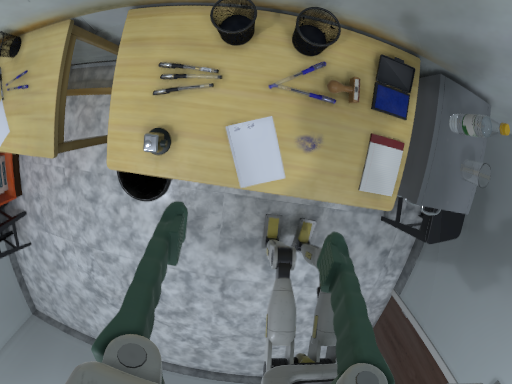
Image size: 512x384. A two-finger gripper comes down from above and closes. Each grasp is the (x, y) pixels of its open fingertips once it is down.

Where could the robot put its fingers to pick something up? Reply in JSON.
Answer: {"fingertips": [[341, 97], [342, 80]]}

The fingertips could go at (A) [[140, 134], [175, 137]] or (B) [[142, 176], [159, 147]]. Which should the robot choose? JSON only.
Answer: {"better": "A", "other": "finger_hits_object"}

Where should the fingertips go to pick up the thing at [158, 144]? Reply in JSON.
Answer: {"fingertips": [[145, 158], [164, 126]]}

